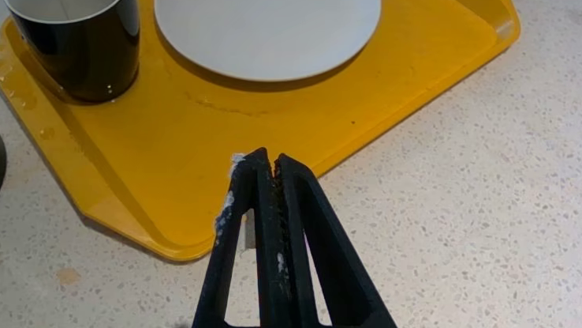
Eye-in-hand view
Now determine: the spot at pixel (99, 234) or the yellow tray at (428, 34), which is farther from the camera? yellow tray at (428, 34)
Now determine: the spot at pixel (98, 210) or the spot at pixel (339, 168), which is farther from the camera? spot at pixel (339, 168)
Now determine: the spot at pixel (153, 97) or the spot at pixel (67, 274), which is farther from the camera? spot at pixel (153, 97)
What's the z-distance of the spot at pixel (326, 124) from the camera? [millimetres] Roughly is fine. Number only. 439
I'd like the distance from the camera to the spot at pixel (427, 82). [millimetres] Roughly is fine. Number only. 476
